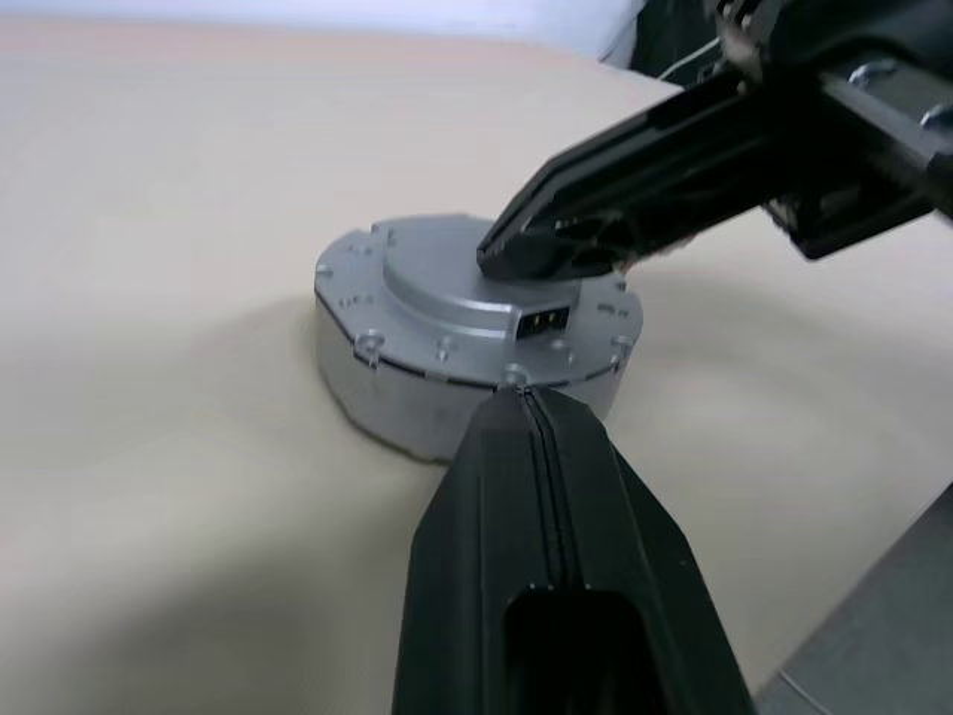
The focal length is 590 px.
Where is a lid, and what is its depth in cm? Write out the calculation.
Position in the image: (447, 307)
Edges: (316, 279), (640, 324)
Span in pixels = √((640 - 316)² + (324 - 279)²) = 327 px
True span ≈ 8.5 cm
Depth = focal length · true span / span in pixels = 590 · 8.5 / 327 = 15.3 cm
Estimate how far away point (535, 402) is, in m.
0.08
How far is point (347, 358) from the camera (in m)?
0.14
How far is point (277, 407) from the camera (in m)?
0.16
